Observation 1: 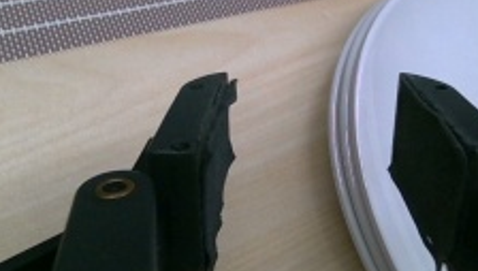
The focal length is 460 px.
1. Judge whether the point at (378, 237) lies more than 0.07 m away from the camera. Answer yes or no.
yes
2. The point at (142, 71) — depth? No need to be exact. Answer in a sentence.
The estimated depth of the point at (142, 71) from the camera is 0.17 m.
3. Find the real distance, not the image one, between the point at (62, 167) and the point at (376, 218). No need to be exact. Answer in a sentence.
Between the point at (62, 167) and the point at (376, 218), the distance is 0.10 m.
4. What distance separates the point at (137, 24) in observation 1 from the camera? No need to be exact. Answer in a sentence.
The z-distance from the camera to the point at (137, 24) in observation 1 is 0.18 m.
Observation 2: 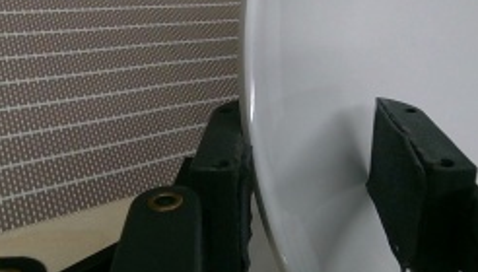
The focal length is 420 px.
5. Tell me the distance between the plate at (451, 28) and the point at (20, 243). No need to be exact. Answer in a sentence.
The vector from the plate at (451, 28) to the point at (20, 243) has a length of 0.17 m.
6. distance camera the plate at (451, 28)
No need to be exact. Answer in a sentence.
Seen from the camera, the plate at (451, 28) lies at a depth of 0.14 m.
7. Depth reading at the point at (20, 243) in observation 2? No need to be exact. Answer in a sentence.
From the lens, the point at (20, 243) in observation 2 is about 0.17 m away.
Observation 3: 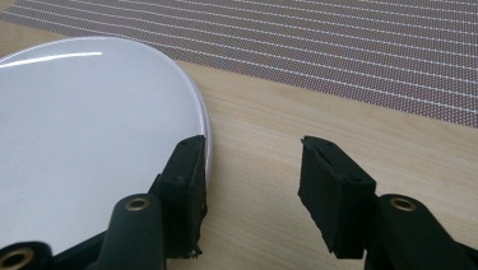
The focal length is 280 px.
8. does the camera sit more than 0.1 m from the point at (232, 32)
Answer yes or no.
yes
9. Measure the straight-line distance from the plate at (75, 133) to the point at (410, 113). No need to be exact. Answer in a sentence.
The plate at (75, 133) and the point at (410, 113) are 0.22 m apart.
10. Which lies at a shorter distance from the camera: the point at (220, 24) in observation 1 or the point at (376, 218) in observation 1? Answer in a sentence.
Comparing how far the point at (220, 24) in observation 1 and the point at (376, 218) in observation 1 are from the camera, the nearer is the point at (376, 218) in observation 1.
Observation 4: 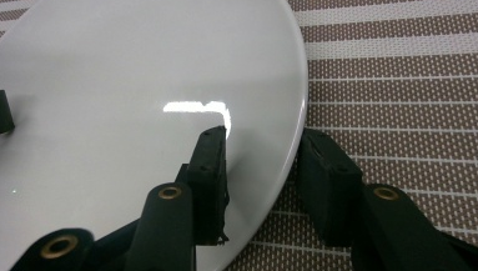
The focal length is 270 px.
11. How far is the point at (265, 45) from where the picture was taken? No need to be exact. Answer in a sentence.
In camera coordinates, the point at (265, 45) has a depth of 0.11 m.
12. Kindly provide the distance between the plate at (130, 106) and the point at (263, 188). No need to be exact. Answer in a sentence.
The direct distance between the plate at (130, 106) and the point at (263, 188) works out to 0.09 m.
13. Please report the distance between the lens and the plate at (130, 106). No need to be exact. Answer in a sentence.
Along the camera's viewing axis, the plate at (130, 106) is 0.14 m out.
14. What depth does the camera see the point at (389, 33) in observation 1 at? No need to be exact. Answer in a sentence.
The image puts the point at (389, 33) in observation 1 at a depth of 0.18 m.
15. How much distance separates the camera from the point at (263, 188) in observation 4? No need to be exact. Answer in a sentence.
The image puts the point at (263, 188) in observation 4 at a depth of 0.09 m.
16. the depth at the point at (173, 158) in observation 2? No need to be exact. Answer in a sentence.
The image puts the point at (173, 158) in observation 2 at a depth of 0.20 m.
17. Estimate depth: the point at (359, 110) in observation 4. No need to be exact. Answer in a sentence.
Along the camera's viewing axis, the point at (359, 110) in observation 4 is 0.12 m out.
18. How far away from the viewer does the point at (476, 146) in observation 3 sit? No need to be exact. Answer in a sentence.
The distance from the camera to the point at (476, 146) in observation 3 comes out to 0.16 m.
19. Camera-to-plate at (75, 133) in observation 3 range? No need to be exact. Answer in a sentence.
The plate at (75, 133) in observation 3 lies at roughly 0.18 m from the camera.
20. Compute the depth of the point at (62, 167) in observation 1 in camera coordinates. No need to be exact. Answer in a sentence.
The point at (62, 167) in observation 1 is at a depth of 0.15 m.
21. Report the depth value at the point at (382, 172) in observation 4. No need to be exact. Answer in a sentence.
The estimated depth of the point at (382, 172) in observation 4 from the camera is 0.11 m.
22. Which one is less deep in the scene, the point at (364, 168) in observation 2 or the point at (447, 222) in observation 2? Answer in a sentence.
Of the point at (364, 168) in observation 2 and the point at (447, 222) in observation 2, nearest the camera position is the point at (447, 222) in observation 2.
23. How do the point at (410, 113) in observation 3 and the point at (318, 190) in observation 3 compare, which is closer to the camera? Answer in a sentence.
Between the point at (410, 113) in observation 3 and the point at (318, 190) in observation 3, the one that comes first in depth is the point at (318, 190) in observation 3.
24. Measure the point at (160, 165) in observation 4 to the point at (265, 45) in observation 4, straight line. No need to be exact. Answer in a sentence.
The vector from the point at (160, 165) in observation 4 to the point at (265, 45) in observation 4 has a length of 0.07 m.
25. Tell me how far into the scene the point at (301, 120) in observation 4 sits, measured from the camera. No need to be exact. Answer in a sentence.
Measured from the camera, the point at (301, 120) in observation 4 is 0.09 m away.
